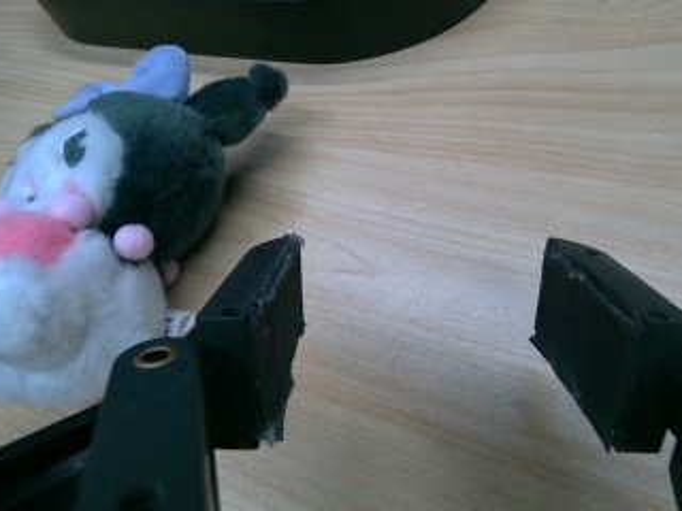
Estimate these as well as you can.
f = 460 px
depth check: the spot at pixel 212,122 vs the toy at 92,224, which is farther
The spot at pixel 212,122 is further away.
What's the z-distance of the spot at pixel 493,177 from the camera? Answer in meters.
Roughly 0.152 m.
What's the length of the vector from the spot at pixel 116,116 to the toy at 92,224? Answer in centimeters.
Just about 3.2 cm.
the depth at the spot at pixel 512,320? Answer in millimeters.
The spot at pixel 512,320 sits about 124 mm away.
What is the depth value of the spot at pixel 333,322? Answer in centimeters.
It's 13.9 cm away.
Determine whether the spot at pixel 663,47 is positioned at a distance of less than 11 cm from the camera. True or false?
false
